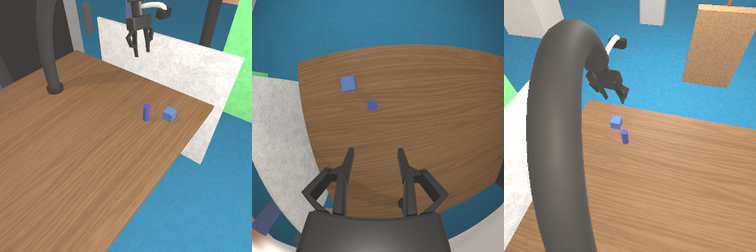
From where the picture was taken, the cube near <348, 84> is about 14.5 inches away.
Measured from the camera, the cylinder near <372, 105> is 14.0 inches away.
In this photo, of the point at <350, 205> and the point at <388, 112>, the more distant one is the point at <350, 205>.
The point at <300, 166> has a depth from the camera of 26.6 inches.
